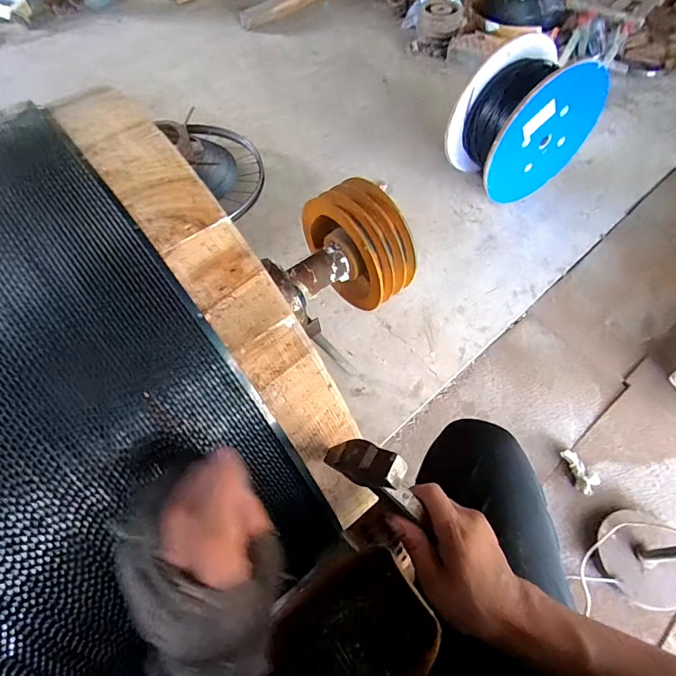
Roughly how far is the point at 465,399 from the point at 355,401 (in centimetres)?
27.7

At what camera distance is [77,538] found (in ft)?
0.877

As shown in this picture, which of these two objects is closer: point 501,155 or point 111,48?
point 501,155

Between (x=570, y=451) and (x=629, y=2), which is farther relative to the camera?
(x=629, y=2)

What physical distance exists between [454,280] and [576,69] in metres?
0.624

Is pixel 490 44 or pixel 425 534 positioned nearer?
pixel 425 534

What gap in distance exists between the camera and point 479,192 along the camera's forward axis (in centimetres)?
135.4

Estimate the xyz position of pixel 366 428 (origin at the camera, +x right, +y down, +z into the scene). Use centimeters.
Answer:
(6.9, 21.8, 96.8)

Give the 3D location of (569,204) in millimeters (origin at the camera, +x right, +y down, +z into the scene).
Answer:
(786, -456, 1361)

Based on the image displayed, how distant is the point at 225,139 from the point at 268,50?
3.043 ft

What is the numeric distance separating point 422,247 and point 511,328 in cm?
37.0

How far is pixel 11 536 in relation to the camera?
0.252 m

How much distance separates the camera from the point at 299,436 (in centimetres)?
33.7

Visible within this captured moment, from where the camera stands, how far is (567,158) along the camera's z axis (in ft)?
4.330

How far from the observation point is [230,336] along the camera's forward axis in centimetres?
30.4

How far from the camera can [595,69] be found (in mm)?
1073

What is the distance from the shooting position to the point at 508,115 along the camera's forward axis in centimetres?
112.8

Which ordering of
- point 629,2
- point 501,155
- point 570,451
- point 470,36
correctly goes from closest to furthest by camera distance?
1. point 570,451
2. point 501,155
3. point 629,2
4. point 470,36

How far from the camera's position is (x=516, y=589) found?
0.333m

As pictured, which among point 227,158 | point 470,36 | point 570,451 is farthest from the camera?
point 470,36

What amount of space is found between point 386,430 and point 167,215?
0.776 meters

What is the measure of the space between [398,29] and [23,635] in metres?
2.594

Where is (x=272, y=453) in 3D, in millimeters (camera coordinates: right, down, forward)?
(-54, 94, 327)
